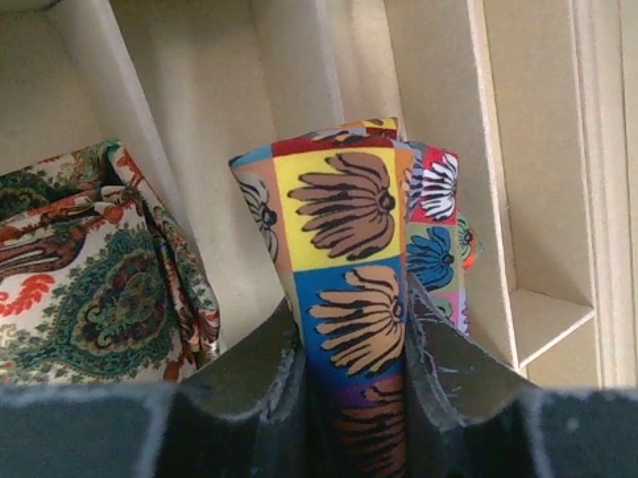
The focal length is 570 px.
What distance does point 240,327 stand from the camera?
0.21 metres

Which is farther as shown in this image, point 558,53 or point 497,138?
point 497,138

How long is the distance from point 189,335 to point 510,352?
145 mm

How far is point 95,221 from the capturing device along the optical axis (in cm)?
11.4

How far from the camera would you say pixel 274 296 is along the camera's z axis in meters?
0.22

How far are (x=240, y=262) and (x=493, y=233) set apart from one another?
9.6 cm

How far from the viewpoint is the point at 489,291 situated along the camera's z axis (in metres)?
0.23

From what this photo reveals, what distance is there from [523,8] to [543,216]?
95 mm

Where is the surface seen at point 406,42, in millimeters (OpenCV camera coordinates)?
(34, -77, 216)

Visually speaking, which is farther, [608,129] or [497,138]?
[497,138]

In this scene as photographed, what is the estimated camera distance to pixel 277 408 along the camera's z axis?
6.5 cm

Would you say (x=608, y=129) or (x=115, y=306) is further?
(x=608, y=129)

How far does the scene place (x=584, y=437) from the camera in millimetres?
31

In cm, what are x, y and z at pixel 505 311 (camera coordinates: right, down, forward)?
(7.5, 2.9, 22.5)

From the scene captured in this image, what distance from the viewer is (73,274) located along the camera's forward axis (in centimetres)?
11.0

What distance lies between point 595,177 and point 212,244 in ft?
0.54

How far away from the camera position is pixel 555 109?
0.24 metres
